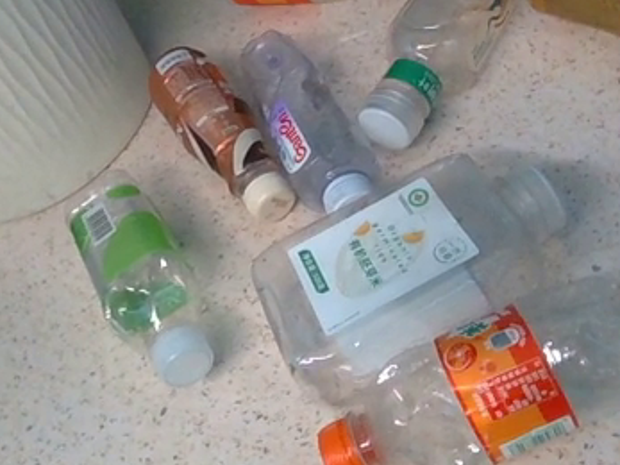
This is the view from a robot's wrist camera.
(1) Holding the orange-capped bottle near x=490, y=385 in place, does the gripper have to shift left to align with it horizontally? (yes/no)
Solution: no
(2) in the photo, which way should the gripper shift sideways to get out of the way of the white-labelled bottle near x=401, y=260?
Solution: left
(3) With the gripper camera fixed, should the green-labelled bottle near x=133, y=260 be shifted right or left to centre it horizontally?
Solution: right
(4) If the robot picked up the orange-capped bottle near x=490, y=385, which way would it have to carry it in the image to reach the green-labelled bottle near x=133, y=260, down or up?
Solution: up
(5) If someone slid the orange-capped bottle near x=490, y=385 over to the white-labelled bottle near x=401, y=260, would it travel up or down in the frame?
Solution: up
